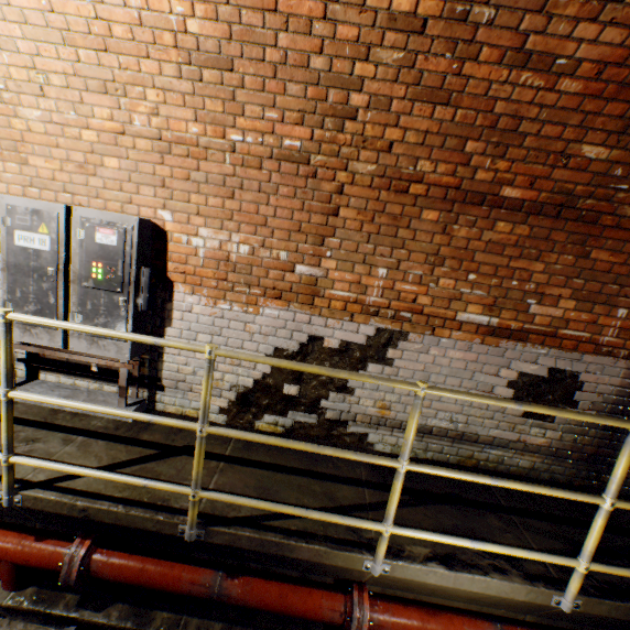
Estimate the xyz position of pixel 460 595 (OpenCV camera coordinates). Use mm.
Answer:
(1022, 1974, 2439)

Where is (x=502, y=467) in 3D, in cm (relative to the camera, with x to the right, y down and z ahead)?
(193, 158, 365)

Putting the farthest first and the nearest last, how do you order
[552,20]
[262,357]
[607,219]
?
[607,219], [552,20], [262,357]

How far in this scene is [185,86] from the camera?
271 cm

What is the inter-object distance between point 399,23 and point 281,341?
253 cm

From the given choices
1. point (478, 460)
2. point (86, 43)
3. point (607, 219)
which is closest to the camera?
point (86, 43)

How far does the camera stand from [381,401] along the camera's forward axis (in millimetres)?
3557

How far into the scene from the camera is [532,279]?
128 inches

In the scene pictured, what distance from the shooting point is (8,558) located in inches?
92.6

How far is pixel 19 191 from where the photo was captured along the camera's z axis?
321 centimetres

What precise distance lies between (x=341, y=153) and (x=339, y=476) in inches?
108

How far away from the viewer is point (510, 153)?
2.79 metres

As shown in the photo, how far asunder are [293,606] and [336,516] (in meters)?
0.80

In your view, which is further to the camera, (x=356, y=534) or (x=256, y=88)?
(x=256, y=88)

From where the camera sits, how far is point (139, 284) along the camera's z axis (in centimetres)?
316

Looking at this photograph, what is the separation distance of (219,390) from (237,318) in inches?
31.0

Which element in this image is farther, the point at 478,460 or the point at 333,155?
the point at 478,460

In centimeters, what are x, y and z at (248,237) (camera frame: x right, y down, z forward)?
(-62, -71, 325)

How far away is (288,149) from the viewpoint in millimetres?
2920

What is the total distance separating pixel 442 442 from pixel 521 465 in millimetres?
851

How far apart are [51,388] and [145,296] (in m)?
1.47

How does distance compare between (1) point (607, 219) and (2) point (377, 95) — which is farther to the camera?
(1) point (607, 219)

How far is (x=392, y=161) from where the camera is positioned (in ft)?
9.53
